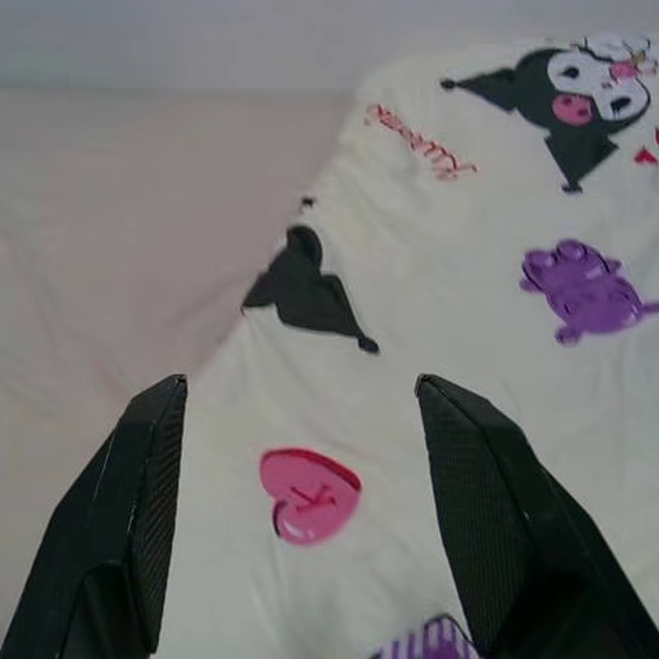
<question>How far should the jaws open to grab the pink heart? In cm, please.</question>
<answer>5.5 cm</answer>
<question>Depth to the pink heart, please. In cm, please.</question>
<answer>35.7 cm</answer>
